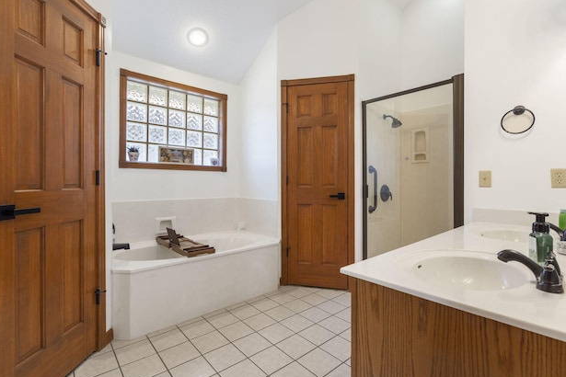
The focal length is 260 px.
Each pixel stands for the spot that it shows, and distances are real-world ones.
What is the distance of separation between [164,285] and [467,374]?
6.40ft

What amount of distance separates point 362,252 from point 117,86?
2.97m

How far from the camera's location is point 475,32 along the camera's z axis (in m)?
1.78

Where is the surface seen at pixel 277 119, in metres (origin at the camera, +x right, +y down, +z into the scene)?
(-0.06, -0.76, 2.86)

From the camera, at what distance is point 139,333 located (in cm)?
189

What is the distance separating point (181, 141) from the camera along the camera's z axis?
10.4 ft

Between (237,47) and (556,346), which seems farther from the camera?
(237,47)

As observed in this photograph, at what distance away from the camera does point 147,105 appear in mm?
2908

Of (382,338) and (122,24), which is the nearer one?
(382,338)

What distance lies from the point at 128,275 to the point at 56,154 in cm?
91

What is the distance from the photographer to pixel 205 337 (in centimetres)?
189

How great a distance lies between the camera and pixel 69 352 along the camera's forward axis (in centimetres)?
150

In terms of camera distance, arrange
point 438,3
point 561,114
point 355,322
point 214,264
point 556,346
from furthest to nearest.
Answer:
point 438,3, point 214,264, point 561,114, point 355,322, point 556,346

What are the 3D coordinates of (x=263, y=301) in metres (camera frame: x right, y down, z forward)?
(-0.18, 1.06, 2.47)

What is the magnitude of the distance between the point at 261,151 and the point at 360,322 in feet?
8.14

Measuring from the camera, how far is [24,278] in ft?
4.14

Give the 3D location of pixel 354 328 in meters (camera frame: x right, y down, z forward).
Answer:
(0.23, 0.45, 0.85)

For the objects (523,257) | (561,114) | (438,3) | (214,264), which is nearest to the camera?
(523,257)

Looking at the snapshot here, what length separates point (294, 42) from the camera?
9.17 feet

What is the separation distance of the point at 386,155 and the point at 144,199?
259 cm

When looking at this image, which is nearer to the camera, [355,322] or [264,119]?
[355,322]

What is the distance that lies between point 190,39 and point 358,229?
266 cm

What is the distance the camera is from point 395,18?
3.05 meters
